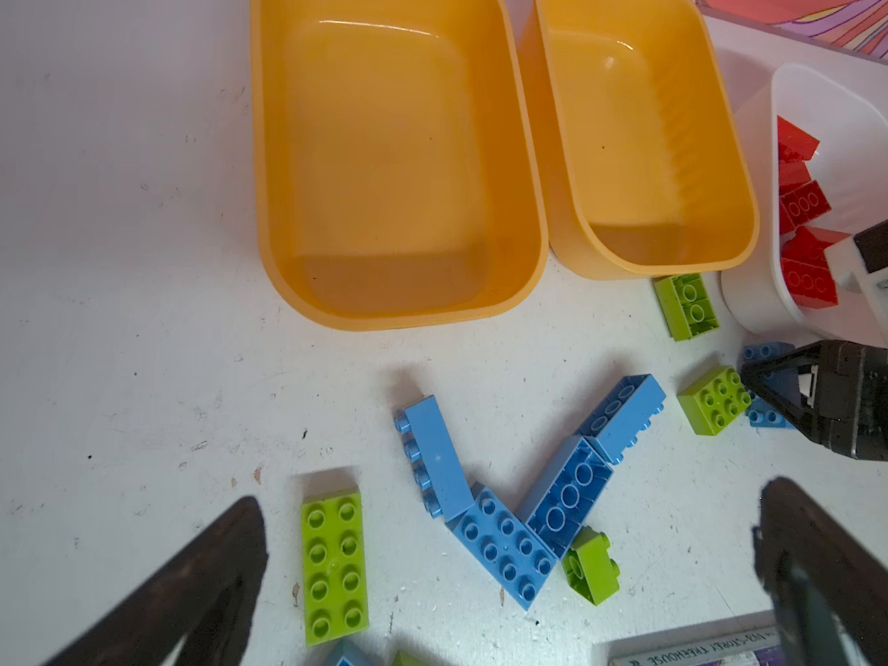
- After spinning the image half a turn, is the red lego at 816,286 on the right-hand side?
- no
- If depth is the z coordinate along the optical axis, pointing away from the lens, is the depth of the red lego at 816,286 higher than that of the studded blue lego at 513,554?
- yes
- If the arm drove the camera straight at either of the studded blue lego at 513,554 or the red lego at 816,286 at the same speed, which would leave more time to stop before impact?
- the red lego
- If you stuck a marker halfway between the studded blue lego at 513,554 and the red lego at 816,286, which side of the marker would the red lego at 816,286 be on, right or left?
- right
